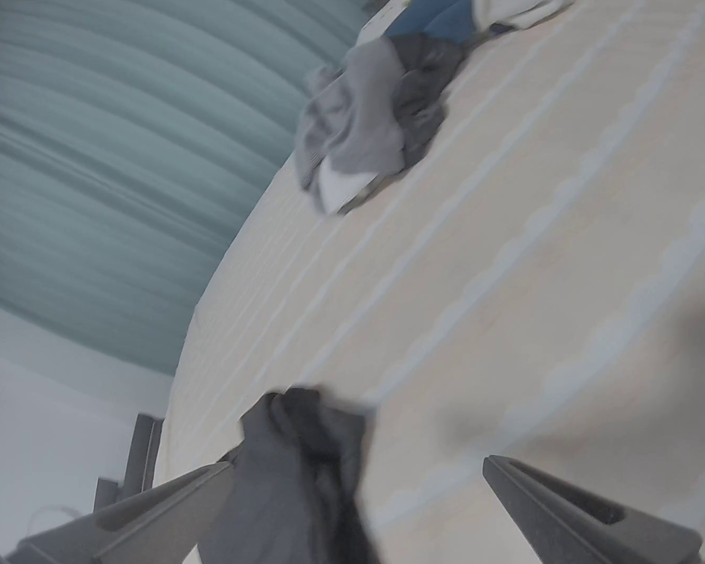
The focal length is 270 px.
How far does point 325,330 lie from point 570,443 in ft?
0.739

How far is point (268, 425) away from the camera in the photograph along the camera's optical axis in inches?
7.24

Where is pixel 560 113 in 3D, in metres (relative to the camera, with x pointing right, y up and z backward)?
(0.157, 0.136, -0.166)

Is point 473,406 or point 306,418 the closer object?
point 473,406

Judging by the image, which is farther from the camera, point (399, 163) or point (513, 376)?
point (399, 163)

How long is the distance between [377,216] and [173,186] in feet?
5.284

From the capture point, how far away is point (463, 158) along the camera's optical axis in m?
0.232

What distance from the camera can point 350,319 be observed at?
0.250m

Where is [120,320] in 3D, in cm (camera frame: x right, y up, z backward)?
(-184.5, -23.6, -176.3)

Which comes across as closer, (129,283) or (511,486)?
(511,486)

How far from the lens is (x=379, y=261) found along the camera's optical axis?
0.844 ft

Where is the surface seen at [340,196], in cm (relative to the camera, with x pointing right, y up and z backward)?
(-1.4, 10.6, -33.7)

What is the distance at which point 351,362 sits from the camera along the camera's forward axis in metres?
0.221

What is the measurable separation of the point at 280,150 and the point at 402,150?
1.373 metres

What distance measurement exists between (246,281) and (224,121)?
1.130 meters

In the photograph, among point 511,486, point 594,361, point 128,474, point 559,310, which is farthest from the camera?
point 128,474

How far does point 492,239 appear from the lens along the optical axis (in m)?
0.170

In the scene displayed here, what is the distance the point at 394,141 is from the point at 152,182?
5.473 ft

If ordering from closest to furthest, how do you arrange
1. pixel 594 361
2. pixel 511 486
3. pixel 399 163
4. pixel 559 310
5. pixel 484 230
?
pixel 511 486 < pixel 594 361 < pixel 559 310 < pixel 484 230 < pixel 399 163

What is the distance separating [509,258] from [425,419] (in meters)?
0.109

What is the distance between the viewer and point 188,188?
143.6cm

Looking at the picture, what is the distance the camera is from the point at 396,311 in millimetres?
209

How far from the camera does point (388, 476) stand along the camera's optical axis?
143mm
